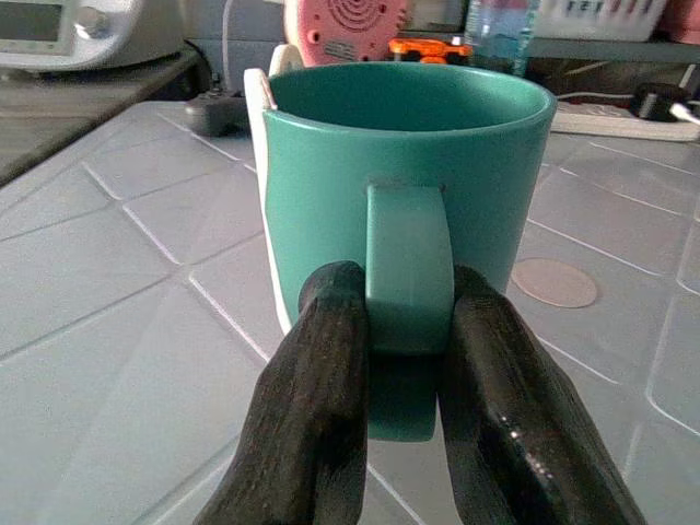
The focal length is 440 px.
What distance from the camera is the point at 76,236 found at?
269 mm

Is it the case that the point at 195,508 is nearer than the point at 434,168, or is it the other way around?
the point at 434,168

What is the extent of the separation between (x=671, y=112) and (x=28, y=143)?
0.625m

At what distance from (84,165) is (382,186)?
361 millimetres

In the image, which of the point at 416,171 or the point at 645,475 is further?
the point at 645,475

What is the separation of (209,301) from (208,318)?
0.044ft

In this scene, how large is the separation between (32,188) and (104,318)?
0.183 m

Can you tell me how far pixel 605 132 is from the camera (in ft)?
1.581

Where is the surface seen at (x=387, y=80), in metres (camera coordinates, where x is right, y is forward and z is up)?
(0.014, 0.168, 0.067)

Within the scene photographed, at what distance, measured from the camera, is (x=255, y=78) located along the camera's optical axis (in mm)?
115

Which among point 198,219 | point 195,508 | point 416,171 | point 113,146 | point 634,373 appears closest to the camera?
point 416,171

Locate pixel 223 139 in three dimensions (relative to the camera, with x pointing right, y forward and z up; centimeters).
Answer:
(-12.2, 42.7, 11.2)

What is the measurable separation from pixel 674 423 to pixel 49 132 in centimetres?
50.9

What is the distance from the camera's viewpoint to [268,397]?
0.062m

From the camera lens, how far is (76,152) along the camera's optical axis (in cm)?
38.9

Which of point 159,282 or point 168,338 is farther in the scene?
point 159,282

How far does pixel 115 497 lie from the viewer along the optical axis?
5.41 inches

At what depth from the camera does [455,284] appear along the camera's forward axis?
0.264ft

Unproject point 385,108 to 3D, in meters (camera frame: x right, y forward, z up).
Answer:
(0.014, 0.174, 0.058)

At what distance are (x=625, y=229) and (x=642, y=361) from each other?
0.138 metres

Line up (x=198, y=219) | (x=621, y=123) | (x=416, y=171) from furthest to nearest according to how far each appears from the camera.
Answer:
(x=621, y=123), (x=198, y=219), (x=416, y=171)

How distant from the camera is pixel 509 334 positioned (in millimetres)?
67

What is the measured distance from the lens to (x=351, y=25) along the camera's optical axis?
1.509 ft
